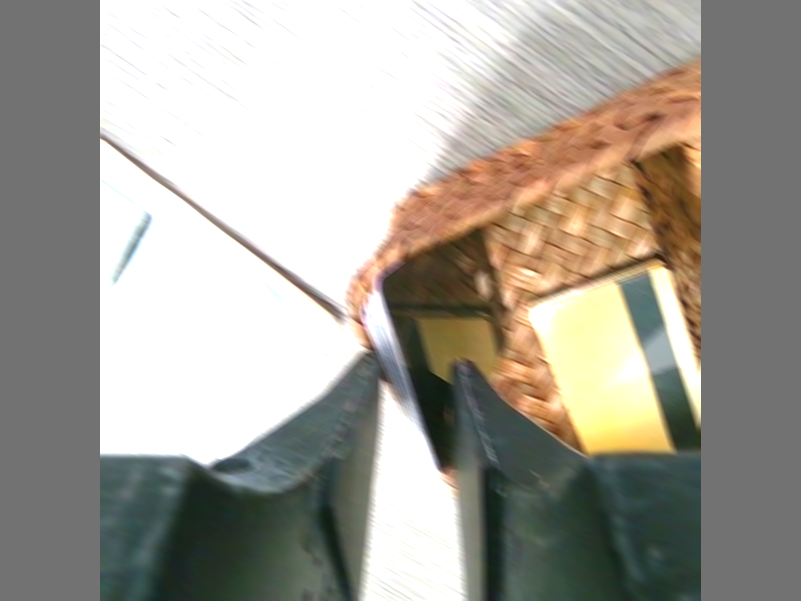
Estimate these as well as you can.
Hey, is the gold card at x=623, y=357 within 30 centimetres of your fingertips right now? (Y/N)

Y.

